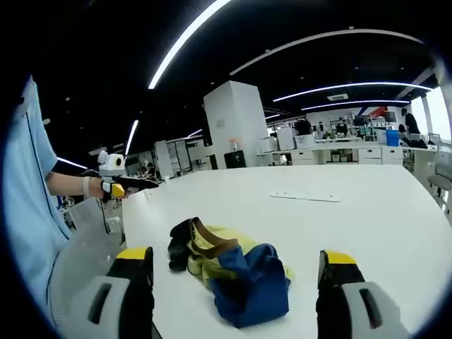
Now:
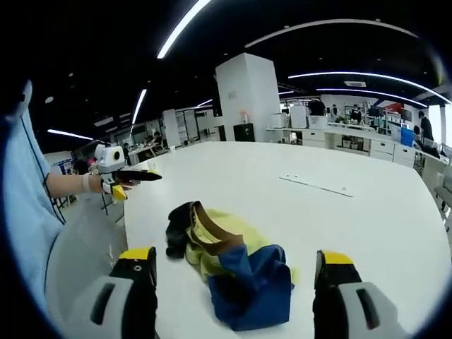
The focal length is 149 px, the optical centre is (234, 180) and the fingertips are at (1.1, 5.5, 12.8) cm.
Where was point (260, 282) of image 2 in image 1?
[256, 275]
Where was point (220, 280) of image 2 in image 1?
[221, 281]
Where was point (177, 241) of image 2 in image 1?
[179, 254]
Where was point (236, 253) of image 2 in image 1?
[232, 253]
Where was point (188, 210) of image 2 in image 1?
[188, 226]
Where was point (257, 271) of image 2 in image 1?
[252, 265]
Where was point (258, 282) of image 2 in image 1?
[254, 275]
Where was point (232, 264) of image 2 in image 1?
[229, 262]
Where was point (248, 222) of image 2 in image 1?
[243, 232]
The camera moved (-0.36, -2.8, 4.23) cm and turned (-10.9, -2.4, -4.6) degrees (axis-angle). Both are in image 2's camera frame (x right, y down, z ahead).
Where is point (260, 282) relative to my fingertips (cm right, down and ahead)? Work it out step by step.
In image 1: (256, 275)
Lens distortion: too large to triangulate
Estimated depth ≈ 14.9 cm
Right of the camera ≈ 3.3 cm
Down from the camera ≈ 12.5 cm
From the fingertips = (right, down, depth) - fingertips = (3.3, 12.5, 14.9) - (1.1, 5.5, 12.8) = (2.2, 7.0, 2.1) cm
Between the fingers? no
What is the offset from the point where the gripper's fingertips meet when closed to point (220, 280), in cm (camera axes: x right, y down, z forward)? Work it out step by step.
In image 1: (221, 281)
Lens distortion: significant, but it mostly cancels in the depth
Corrected for the turn = (221, 281) rotated by (10.9, 2.4, 4.6) degrees = (222, 243)
Disparity in y = 243 - 280 = -37 px
Pixels from centre = 243 - 180 = 63 px
Depth = (focal length × move down - pixels from centre × move ahead) / disparity = (149 × (-2.8) - 63 × 4.23) / (-37) = (-417.2 - 266.49) / (-37) = -683.69 / (-37) = 18.5 cm
Right of the camera ≈ -2.0 cm
Down from the camera ≈ 14.8 cm
From the fingertips = (right, down, depth) - fingertips = (-2.0, 14.8, 18.5) - (1.1, 5.5, 12.8) = (-3.1, 9.3, 5.7) cm
Between the fingers? no
